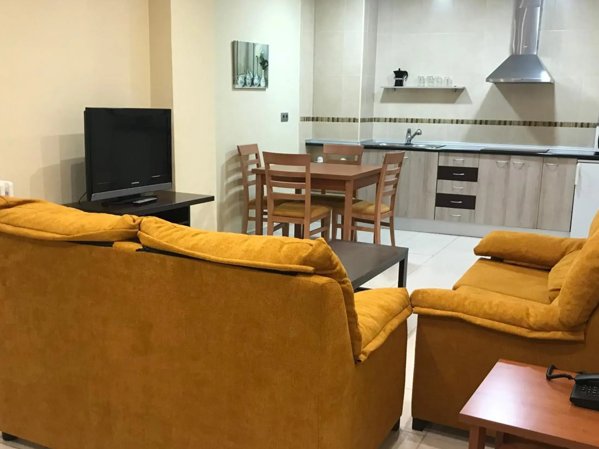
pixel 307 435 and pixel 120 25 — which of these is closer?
pixel 307 435

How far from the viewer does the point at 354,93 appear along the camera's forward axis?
6.96m

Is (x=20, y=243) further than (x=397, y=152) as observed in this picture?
No

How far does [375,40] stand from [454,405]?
214 inches

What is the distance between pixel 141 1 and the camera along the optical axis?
182 inches

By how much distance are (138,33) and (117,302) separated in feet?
10.1

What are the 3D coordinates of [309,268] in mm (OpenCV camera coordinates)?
(28, 120, 1775)

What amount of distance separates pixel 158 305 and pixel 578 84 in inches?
222

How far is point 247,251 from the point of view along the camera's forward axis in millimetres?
1861

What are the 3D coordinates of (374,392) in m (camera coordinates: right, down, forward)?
(0.26, 0.57, 2.17)

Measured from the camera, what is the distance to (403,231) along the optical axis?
6.74m

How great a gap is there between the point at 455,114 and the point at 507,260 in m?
3.69

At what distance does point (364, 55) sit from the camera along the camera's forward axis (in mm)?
6893

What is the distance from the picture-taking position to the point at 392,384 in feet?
7.74

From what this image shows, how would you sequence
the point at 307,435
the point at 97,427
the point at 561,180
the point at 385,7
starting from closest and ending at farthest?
the point at 307,435 < the point at 97,427 < the point at 561,180 < the point at 385,7

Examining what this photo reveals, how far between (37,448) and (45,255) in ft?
2.63

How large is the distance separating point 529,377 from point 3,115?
3.09 m

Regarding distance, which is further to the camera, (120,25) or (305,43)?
(305,43)

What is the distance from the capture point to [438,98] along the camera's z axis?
23.0 ft

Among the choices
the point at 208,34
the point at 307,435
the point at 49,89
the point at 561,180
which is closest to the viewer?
the point at 307,435

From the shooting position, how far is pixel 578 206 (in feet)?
19.3

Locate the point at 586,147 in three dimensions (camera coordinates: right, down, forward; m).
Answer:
(2.83, -0.76, 6.40)

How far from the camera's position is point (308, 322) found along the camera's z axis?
1.79 meters
